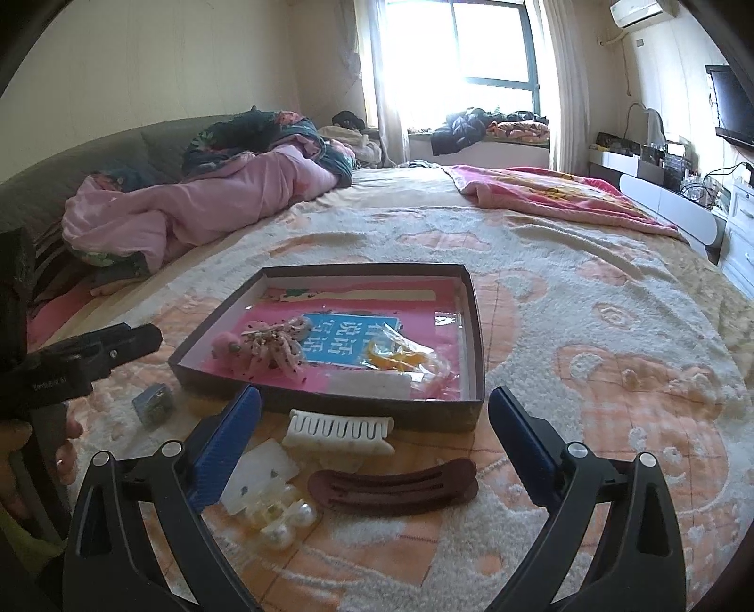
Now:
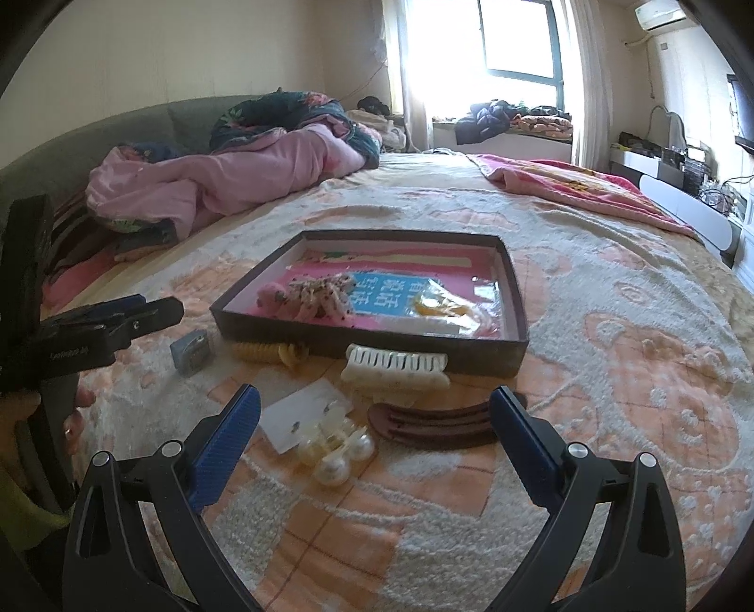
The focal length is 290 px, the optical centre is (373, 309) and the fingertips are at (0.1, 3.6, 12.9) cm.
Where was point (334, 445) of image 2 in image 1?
[275, 515]
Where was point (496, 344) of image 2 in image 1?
[446, 406]
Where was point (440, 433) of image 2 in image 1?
[384, 502]
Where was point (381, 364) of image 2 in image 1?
[322, 432]
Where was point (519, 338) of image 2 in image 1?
[476, 390]
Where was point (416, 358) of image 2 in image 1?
[358, 424]
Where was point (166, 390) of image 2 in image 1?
[133, 443]
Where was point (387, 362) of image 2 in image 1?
[327, 429]
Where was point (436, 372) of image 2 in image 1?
[378, 439]
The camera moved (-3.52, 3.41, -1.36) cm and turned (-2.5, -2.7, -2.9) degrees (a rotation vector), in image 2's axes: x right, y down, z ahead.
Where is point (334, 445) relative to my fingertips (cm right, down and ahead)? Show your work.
Same point in image 1: (275, 515)
Lens distortion: too large to triangulate
Depth by eye: about 15.4 cm
Right of the camera: about -2.3 cm
Down from the camera: about 7.9 cm
Offset = (right, down, depth) - fingertips = (-2.3, 7.9, 15.4) - (0.1, 3.6, 12.9) = (-2.4, 4.3, 2.5) cm
If I closed now, would that point be between the fingertips? no
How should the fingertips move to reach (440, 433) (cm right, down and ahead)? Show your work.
Same point in image 1: (384, 502)
Lens distortion: too large to triangulate
Depth by eye: about 16.9 cm
Right of the camera: about 4.3 cm
Down from the camera: about 7.9 cm
Offset = (right, down, depth) - fingertips = (4.3, 7.9, 16.9) - (0.1, 3.6, 12.9) = (4.2, 4.3, 4.0) cm
If I closed now, would that point be between the fingertips? no
